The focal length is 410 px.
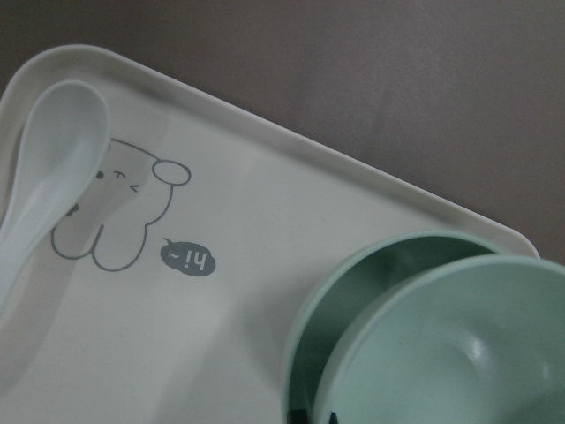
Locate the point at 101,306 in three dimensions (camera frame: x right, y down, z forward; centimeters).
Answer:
(-8.9, 4.5, 20.1)

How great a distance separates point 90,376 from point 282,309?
10.0 centimetres

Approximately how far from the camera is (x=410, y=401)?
0.186 metres

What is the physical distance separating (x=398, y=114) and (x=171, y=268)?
156 mm

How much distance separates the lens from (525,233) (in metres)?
0.262

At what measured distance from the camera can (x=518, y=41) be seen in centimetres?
26.4

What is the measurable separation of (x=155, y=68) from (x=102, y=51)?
0.087 feet

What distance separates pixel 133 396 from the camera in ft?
0.666

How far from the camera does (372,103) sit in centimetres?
23.9

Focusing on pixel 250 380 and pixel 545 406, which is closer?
pixel 545 406

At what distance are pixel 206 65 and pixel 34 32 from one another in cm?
8.3

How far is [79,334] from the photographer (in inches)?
7.81

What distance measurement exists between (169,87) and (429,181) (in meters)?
0.157

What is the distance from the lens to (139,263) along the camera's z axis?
0.674ft

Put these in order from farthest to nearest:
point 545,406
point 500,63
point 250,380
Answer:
point 500,63, point 250,380, point 545,406

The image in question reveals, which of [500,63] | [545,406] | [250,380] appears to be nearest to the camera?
[545,406]

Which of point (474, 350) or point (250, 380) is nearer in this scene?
point (474, 350)

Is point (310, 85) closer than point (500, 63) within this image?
Yes

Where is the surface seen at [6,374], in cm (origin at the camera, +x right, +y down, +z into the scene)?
(-12.9, 7.5, 19.1)

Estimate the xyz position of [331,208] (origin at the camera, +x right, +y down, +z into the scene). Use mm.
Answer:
(27, -3, 229)

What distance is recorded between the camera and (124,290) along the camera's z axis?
204 mm

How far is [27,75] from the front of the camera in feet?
0.615

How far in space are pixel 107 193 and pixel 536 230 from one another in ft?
0.845
